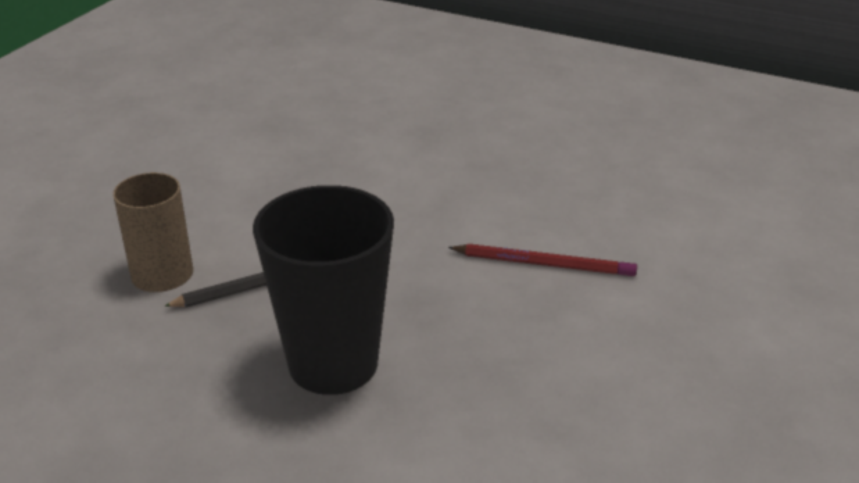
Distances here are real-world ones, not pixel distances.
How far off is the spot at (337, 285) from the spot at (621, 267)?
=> 0.21 meters
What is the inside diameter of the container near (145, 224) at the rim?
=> 0.04 meters
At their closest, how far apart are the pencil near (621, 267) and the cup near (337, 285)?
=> 0.10 meters
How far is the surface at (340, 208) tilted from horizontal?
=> 83°
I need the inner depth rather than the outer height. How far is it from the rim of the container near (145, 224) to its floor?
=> 0.06 meters
